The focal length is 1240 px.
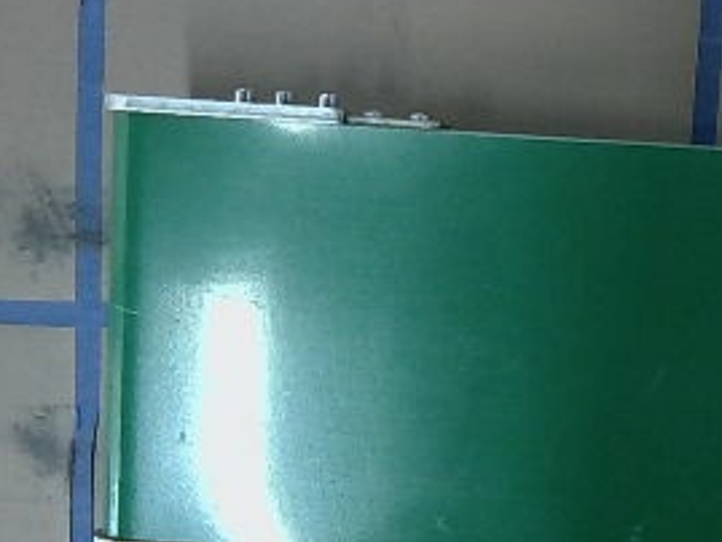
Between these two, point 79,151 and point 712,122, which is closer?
point 712,122

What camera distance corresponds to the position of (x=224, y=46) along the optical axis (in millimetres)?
503

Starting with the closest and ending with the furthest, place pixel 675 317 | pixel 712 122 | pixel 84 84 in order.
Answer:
pixel 675 317 < pixel 712 122 < pixel 84 84

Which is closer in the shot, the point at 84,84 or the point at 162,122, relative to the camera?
the point at 162,122

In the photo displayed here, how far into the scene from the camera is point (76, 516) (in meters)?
0.53

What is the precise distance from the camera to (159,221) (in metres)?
0.44

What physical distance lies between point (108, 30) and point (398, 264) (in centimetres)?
16.3

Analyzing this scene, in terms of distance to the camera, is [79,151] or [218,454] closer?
[218,454]

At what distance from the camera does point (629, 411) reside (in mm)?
424

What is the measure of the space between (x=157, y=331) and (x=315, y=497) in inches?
3.15

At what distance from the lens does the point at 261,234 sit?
0.44 meters

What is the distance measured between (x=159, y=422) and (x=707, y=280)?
0.647ft

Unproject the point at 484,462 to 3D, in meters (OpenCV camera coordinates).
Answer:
(0.043, 0.067, 0.431)

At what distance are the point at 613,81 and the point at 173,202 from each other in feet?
0.58

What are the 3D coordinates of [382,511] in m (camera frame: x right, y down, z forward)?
(0.008, 0.085, 0.436)

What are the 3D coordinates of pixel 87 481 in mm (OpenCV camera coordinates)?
(-111, 87, 523)

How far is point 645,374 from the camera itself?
1.386 ft

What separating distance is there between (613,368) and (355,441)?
9.4cm

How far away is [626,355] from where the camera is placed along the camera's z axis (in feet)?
1.39

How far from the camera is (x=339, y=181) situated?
431 mm

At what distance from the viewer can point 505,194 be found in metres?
0.42

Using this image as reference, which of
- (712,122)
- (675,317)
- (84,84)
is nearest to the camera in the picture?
(675,317)

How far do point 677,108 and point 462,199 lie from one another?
112 millimetres
